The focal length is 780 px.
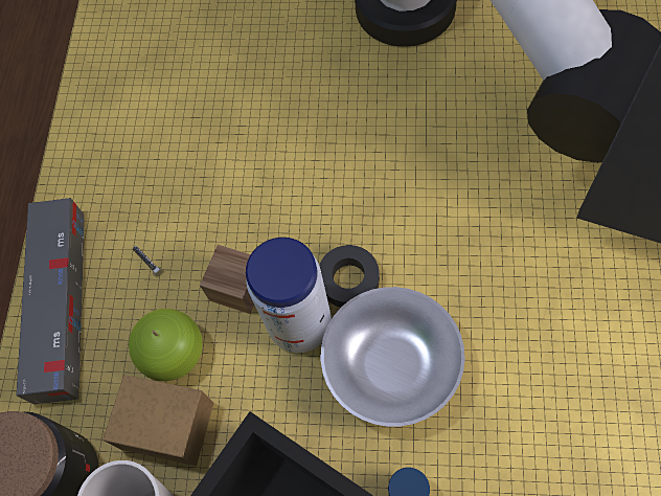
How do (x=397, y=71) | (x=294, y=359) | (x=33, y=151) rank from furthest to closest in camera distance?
1. (x=33, y=151)
2. (x=397, y=71)
3. (x=294, y=359)

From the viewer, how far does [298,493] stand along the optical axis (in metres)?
0.695

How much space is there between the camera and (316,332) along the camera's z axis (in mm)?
710

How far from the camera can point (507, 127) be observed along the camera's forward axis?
0.834m

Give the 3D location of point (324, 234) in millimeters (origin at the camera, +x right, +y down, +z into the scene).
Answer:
(-6, -13, 799)

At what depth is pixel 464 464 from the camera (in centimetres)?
69.8

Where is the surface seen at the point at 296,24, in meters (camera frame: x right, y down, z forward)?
(-0.040, -0.262, 0.912)

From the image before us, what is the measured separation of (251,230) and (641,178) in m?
0.383

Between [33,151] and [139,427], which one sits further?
[33,151]

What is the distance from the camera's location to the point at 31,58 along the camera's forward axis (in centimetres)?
203.1

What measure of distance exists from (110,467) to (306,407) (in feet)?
0.626

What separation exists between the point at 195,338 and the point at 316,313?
12.4 cm

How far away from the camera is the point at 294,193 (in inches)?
32.35

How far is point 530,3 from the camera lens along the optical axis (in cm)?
63.0

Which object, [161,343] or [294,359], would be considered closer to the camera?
[161,343]

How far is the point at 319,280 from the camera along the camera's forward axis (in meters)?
0.646

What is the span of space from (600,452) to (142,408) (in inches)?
16.14
